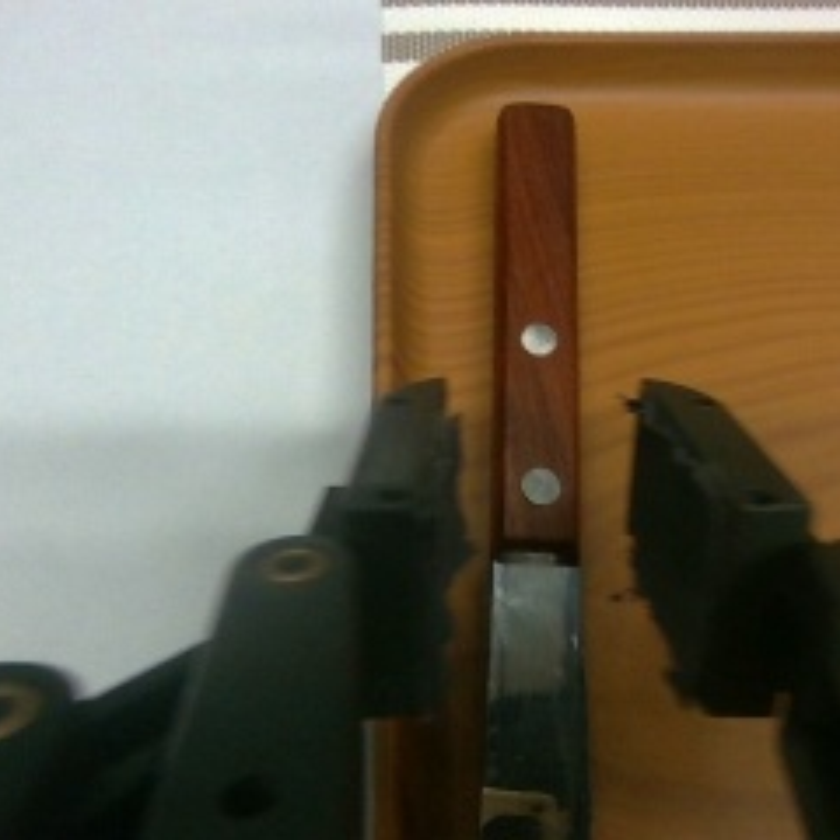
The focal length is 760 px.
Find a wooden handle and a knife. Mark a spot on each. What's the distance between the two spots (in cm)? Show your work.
Wooden handle: at (537, 376), depth ≈ 12.7 cm
Knife: at (537, 789), depth ≈ 8.2 cm
Difference across the image ≈ 4.8 cm
Depth difference = 12.7 - 8.2 = 4.5 cm
Total distance = √(difference across the image² + depth difference²) = √(4.8² + 4.5²) = 6.6 cm
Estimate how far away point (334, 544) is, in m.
0.07
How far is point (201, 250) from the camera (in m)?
0.15
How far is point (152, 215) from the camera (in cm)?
15.8
